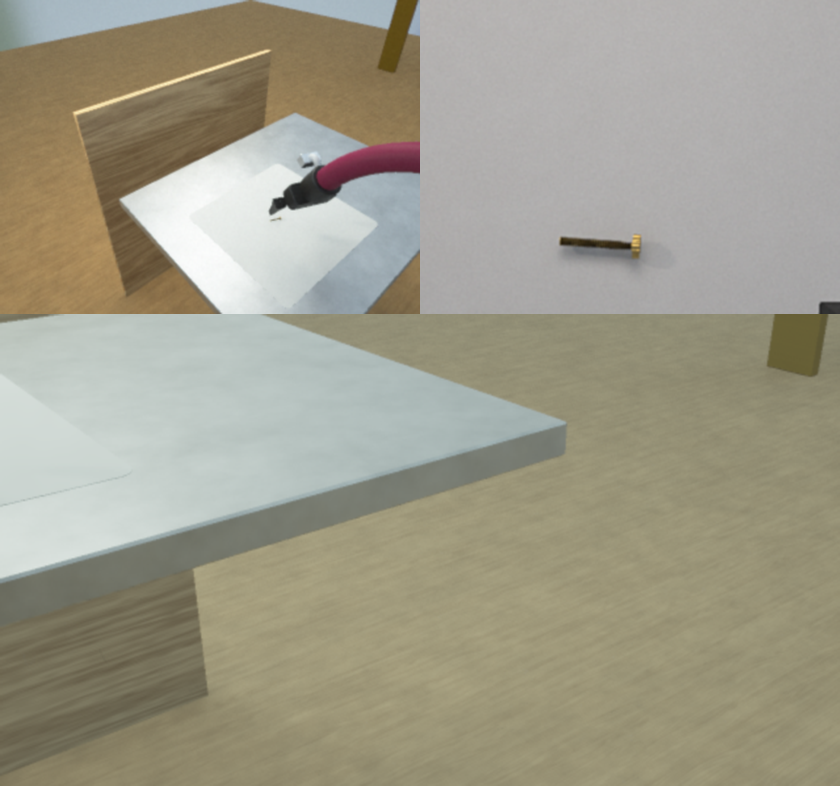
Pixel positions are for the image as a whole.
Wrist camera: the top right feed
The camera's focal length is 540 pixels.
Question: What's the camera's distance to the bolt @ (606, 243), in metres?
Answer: The bolt @ (606, 243) sits about 0.214 metres away.

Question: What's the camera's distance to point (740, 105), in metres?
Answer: Point (740, 105) sits about 0.239 metres away.

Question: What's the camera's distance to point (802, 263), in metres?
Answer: Point (802, 263) sits about 0.212 metres away.

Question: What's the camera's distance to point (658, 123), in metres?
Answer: Point (658, 123) sits about 0.238 metres away.

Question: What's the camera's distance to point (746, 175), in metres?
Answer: Point (746, 175) sits about 0.227 metres away.

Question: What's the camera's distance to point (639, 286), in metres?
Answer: Point (639, 286) sits about 0.213 metres away.

